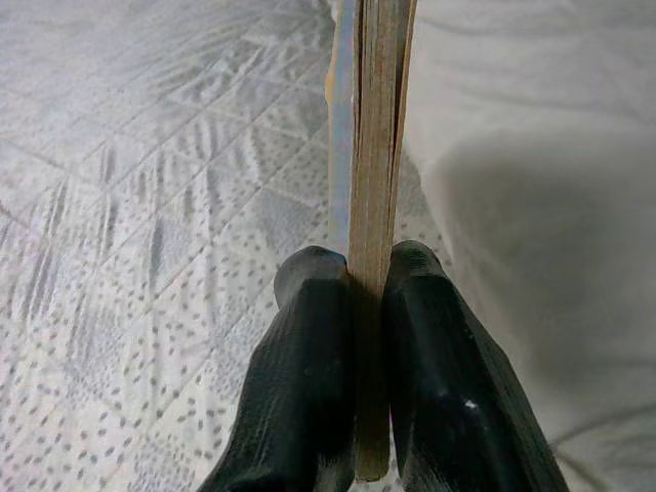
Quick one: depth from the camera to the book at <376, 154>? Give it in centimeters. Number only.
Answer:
7.5
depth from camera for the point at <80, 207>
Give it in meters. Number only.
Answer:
0.578
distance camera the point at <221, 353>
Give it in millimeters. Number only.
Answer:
418
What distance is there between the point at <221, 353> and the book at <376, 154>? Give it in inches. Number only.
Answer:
15.1
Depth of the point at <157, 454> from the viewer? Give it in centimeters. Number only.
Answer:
37.4
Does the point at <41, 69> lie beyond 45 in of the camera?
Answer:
No
